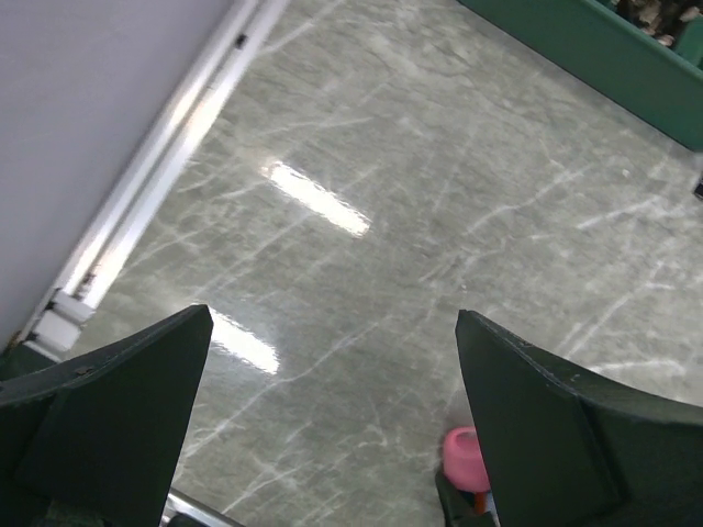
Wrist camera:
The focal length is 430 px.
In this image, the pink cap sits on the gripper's right.
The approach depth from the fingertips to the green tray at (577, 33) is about 25.9 cm.
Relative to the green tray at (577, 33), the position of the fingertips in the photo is lower.
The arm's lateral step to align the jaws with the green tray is 17.3 cm to the right.
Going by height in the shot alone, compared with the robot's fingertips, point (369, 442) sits lower.
